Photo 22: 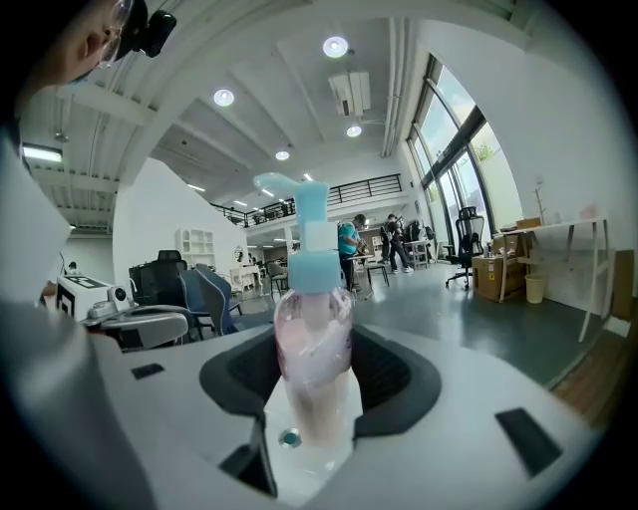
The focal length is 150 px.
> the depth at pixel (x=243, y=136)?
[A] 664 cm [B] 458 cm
[B]
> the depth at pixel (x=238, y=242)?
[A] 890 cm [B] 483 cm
[B]
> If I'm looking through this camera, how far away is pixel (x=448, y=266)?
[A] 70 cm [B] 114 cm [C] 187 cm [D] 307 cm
[D]
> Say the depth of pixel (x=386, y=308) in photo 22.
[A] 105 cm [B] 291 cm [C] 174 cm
[C]
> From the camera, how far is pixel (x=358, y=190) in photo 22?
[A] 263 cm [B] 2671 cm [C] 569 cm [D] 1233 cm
[C]
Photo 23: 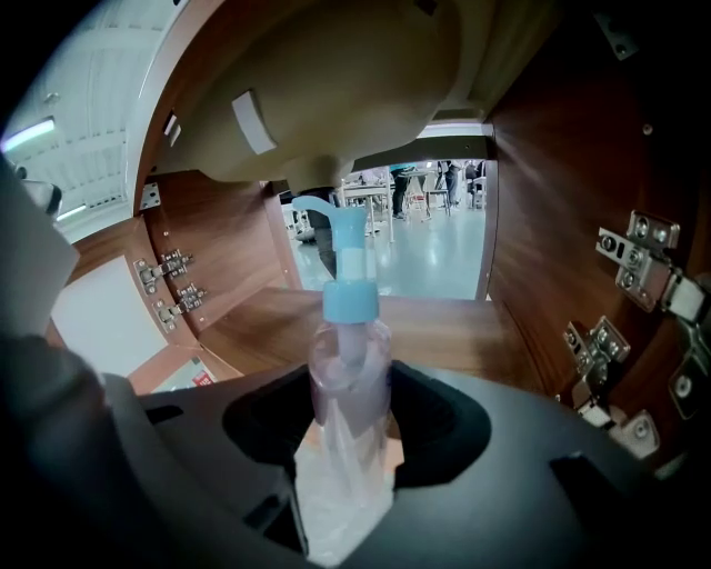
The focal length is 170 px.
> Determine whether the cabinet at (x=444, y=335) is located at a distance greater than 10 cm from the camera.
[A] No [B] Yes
[B]
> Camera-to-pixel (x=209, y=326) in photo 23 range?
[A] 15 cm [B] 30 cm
[B]
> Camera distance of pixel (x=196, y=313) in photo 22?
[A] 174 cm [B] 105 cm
[B]
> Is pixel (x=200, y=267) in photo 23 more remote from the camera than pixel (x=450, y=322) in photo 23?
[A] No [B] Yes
[B]
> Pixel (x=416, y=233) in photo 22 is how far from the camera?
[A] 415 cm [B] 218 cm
[A]
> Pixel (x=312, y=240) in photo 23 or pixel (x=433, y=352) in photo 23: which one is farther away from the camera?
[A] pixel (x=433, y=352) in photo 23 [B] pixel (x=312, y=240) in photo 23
[B]
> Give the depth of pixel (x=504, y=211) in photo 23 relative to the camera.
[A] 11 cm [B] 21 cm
[B]
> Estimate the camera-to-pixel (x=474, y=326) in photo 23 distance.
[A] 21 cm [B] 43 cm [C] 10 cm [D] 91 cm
[A]
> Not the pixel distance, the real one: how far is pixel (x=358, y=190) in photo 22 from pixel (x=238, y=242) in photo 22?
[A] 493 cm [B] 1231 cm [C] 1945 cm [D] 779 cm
[A]
